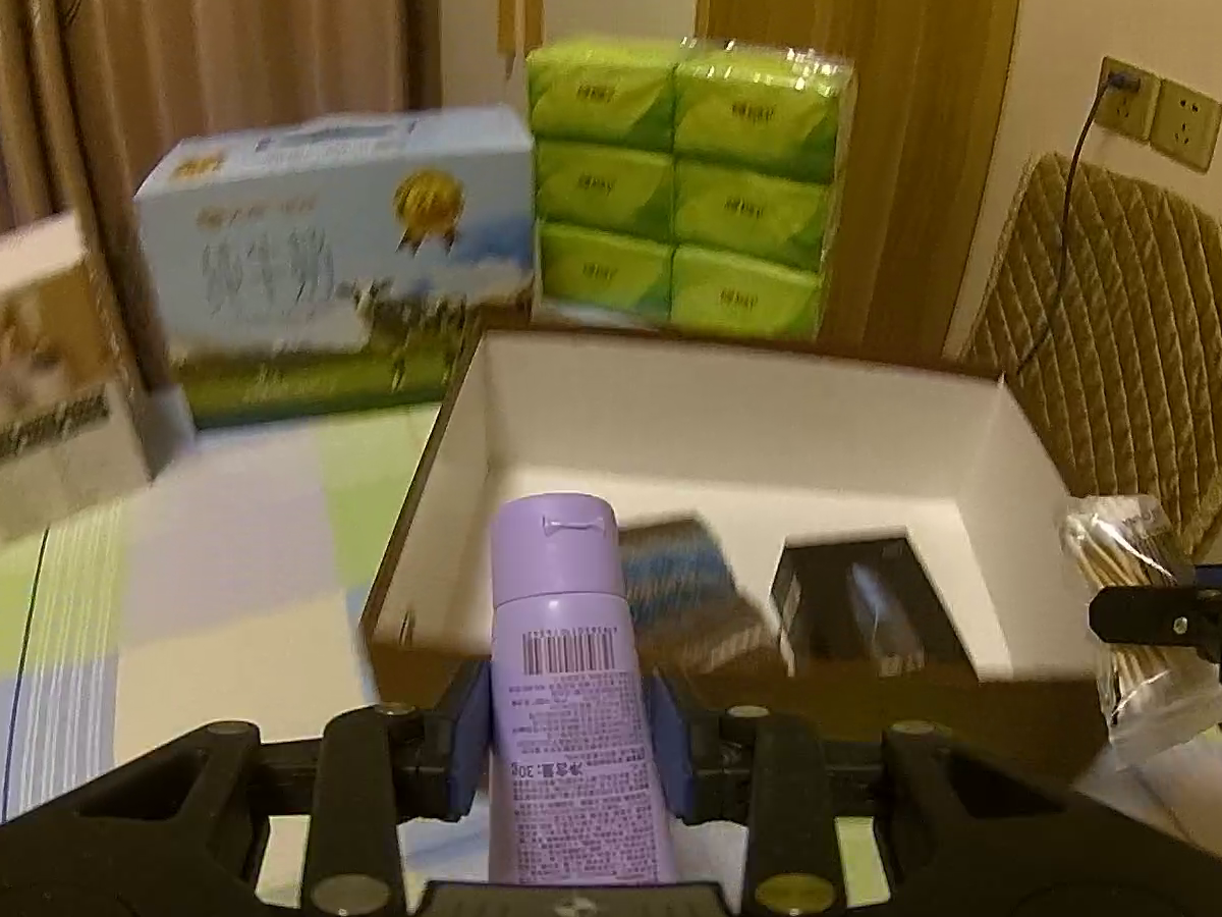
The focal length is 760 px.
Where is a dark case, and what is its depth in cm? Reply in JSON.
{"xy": [871, 600], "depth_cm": 37.0}
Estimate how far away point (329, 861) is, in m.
0.06
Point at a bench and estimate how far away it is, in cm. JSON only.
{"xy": [188, 580], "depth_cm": 42.5}
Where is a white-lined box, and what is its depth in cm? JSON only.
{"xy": [983, 457], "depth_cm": 45.4}
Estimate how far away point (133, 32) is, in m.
0.94
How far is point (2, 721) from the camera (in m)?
0.33
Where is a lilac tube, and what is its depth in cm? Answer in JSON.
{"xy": [570, 692], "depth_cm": 12.9}
